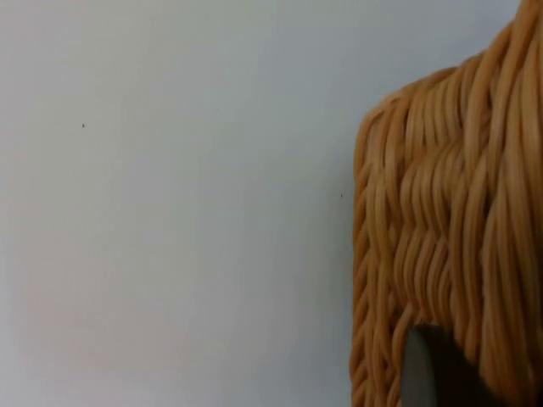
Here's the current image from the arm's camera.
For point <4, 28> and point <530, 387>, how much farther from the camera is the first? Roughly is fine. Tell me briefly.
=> 7 centimetres more distance.
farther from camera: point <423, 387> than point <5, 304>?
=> No.
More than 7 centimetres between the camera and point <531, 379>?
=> Yes.
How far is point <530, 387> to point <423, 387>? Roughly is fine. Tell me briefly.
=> Just about 2 centimetres.
